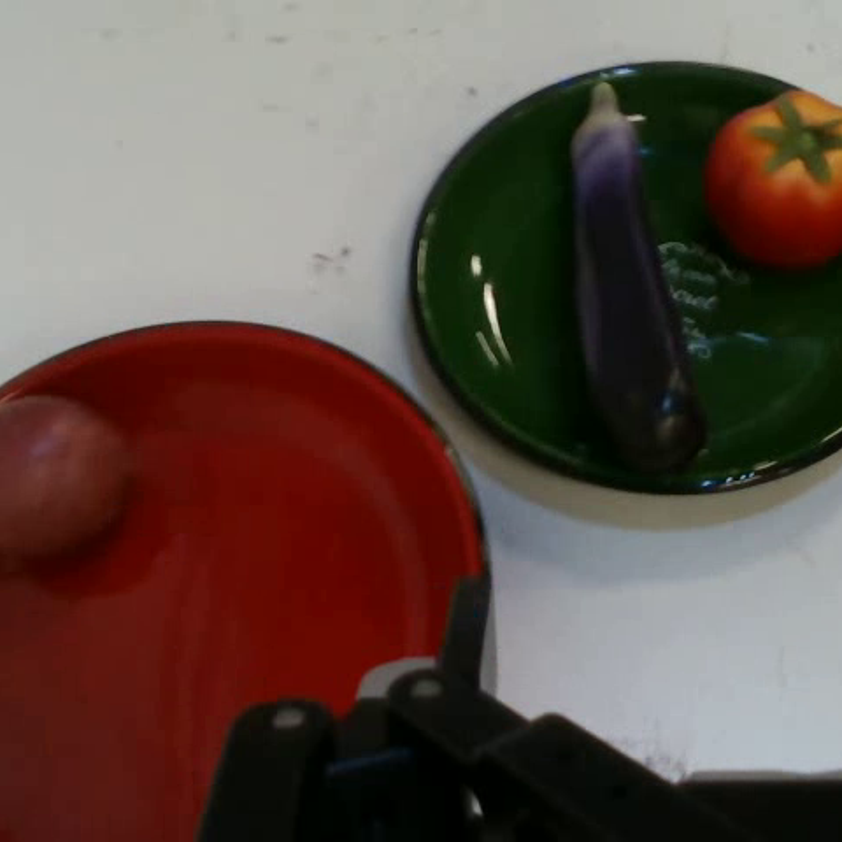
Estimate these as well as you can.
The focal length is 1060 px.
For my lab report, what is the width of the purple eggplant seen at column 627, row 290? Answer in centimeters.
3.6 cm.

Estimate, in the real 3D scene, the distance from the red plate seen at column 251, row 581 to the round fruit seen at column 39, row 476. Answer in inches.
3.5 in.

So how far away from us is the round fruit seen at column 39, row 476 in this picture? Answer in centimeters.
39.8 cm.

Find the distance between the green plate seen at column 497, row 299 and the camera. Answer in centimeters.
48.8 cm.

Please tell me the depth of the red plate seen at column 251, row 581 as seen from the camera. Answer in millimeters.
428 mm.

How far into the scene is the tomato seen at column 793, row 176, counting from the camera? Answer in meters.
0.440 m.

